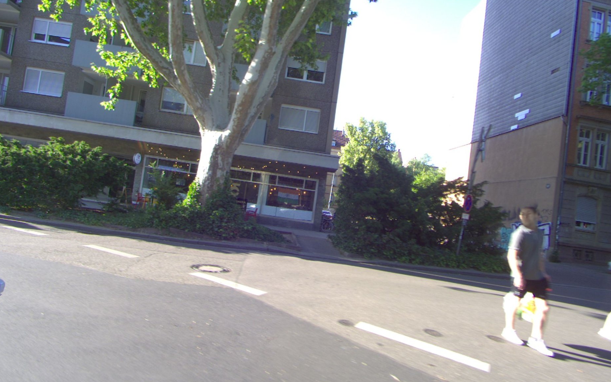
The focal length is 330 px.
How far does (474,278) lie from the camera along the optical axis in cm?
988

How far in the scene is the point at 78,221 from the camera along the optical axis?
10.0 meters

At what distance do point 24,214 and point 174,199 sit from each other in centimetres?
449

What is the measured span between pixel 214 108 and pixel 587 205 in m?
21.7

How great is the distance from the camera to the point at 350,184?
38.4ft

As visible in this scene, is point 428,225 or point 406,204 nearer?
point 428,225

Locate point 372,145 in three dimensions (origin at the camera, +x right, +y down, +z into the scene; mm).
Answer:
(12703, -8211, 61992)

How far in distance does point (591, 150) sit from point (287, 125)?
18.0m

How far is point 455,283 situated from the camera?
8167 millimetres

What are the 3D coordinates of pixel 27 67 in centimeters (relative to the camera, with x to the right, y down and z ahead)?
(-1559, -668, 1873)

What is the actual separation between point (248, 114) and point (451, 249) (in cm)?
843

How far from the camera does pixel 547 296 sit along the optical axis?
13.9ft

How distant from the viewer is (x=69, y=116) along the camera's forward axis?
1772 centimetres

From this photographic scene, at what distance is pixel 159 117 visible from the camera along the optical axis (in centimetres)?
1848

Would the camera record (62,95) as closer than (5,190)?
No

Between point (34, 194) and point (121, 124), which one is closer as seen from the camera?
point (34, 194)

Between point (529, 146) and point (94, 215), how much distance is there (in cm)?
2412

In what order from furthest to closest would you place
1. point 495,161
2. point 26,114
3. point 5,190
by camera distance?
point 495,161 → point 26,114 → point 5,190

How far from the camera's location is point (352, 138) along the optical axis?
61.1 m

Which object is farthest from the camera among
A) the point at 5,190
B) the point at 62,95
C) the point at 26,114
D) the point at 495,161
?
the point at 495,161

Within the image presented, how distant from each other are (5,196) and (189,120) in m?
9.60

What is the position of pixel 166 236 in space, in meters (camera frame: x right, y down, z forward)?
(-4.08, 1.29, 9.56)

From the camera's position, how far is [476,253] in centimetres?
1183
